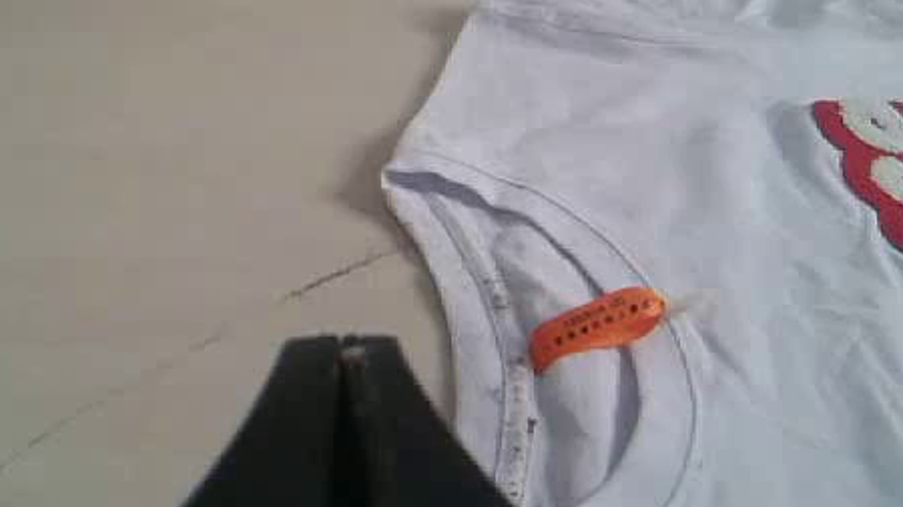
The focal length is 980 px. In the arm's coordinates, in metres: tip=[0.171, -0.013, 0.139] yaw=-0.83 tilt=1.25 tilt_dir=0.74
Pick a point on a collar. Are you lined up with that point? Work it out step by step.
Collar: at (492, 313)
Going straight down, the gripper lands: below the image
Gap right in the image: about 0.060 m
Gap up in the image: about 0.174 m
Image right, in the arm's axes = (cos(yaw), sin(yaw)) = (cos(-0.83), sin(-0.83)) = (0.675, -0.738)
Image up, in the arm's axes = (-sin(yaw), cos(yaw)) = (0.738, 0.675)
Move = gap right * image right + gap up * image up = 0.060 * (0.675, -0.738) + 0.174 * (0.738, 0.675) = (0.169, 0.073) m
Target = tip + move = (0.171, -0.013) + (0.169, 0.073) = (0.340, 0.060) m
Distance to move = sqrt(0.169^2 + 0.073^2) = 0.184 m
Lined up (within 0.02 m)? 0.184 >= 0.02, so no
